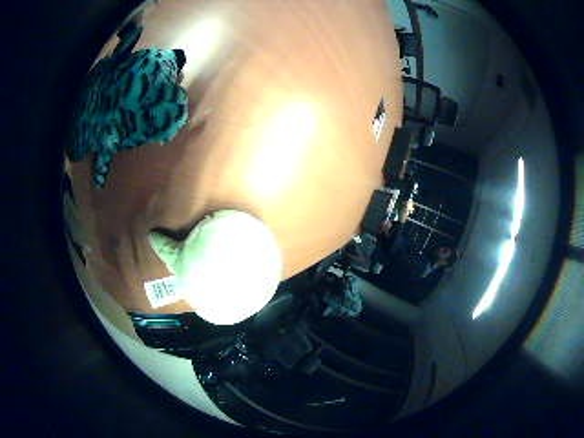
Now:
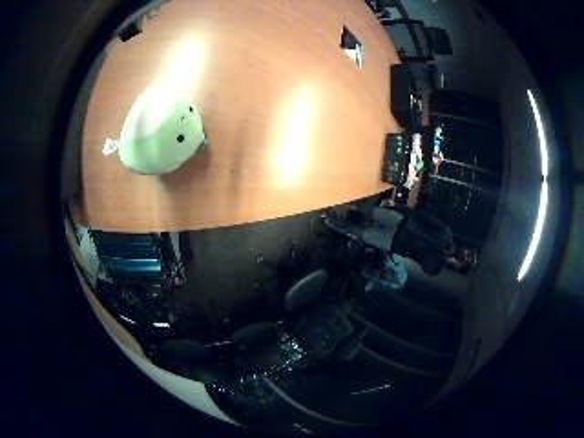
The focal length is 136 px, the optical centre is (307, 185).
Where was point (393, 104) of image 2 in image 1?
[386, 164]
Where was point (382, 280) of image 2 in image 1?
[341, 306]
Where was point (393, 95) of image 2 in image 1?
[388, 156]
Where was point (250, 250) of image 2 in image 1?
hidden
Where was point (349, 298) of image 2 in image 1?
[306, 317]
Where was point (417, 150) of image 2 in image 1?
[394, 204]
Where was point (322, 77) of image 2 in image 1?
[351, 160]
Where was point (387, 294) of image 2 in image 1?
[344, 318]
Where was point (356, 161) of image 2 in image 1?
[348, 220]
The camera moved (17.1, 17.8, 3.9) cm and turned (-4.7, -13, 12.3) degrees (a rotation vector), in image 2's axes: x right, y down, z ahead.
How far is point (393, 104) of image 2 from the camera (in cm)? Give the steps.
Match in image 1: (386, 164)
Lens distortion: too large to triangulate
Estimated depth ~ 73.0 cm
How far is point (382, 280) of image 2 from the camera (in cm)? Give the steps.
Match in image 1: (341, 306)
Lens distortion: too large to triangulate
Estimated depth ~ 118.8 cm
